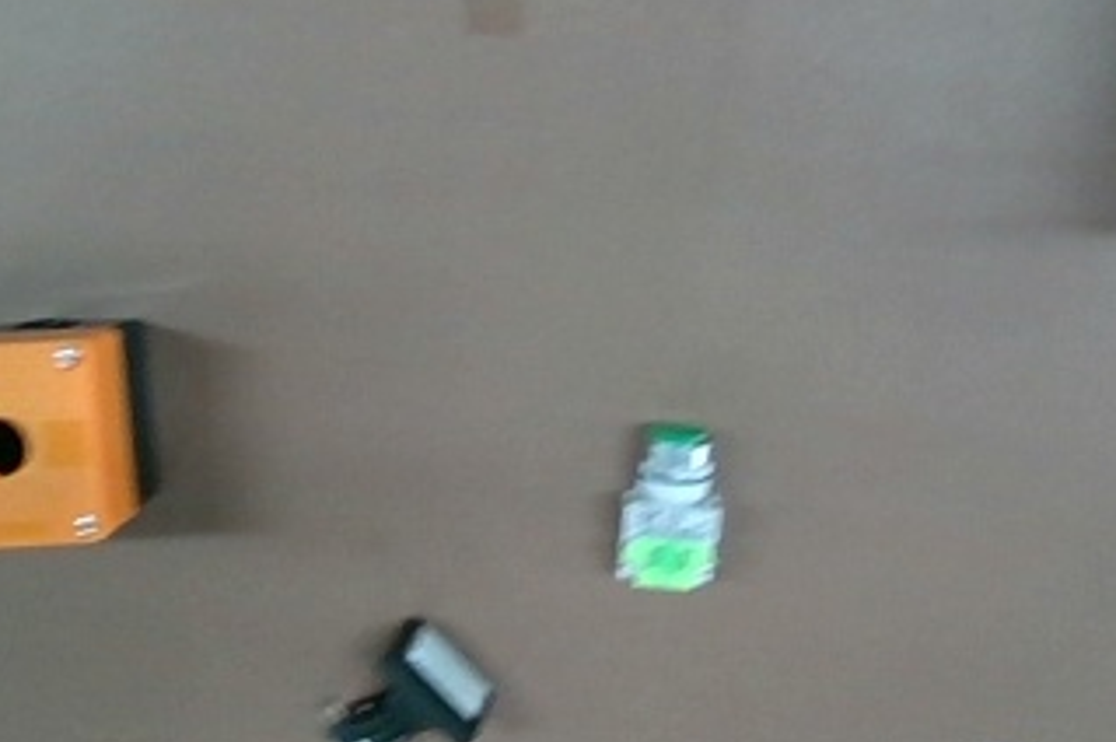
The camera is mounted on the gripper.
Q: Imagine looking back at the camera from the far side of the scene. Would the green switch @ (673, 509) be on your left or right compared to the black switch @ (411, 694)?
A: Left.
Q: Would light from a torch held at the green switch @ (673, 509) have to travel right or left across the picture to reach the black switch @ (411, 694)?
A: Left.
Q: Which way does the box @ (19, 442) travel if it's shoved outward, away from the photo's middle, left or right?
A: Left.
